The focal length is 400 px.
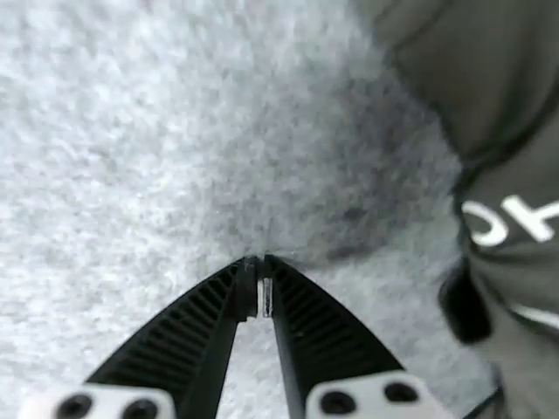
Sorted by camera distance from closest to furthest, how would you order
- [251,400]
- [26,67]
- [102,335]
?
1. [26,67]
2. [102,335]
3. [251,400]

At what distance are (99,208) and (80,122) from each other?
0.023m

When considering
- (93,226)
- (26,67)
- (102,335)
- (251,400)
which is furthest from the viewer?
(251,400)

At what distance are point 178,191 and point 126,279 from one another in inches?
1.32

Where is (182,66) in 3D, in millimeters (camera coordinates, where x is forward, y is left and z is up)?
(81, 18, 28)

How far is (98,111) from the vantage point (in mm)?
85

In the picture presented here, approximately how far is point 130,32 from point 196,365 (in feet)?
0.225

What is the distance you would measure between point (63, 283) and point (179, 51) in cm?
7.4

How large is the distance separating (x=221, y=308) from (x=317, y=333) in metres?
0.026

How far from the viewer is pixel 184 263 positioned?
0.113 m

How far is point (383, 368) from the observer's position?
84 millimetres

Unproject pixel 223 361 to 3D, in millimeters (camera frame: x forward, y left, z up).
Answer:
(106, 12, -42)

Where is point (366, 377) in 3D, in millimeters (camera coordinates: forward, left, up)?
(79, -19, -34)

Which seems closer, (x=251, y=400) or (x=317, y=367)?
(x=317, y=367)

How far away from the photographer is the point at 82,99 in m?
0.083

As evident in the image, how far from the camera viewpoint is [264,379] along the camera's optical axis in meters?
0.150

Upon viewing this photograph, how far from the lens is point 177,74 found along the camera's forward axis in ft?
0.267

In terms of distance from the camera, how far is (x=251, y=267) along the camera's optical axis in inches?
4.45

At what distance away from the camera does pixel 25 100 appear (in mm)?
83

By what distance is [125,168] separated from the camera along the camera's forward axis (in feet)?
0.307

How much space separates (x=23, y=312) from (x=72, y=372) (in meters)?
0.035

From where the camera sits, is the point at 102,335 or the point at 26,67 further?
the point at 102,335

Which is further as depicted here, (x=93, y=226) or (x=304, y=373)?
(x=93, y=226)
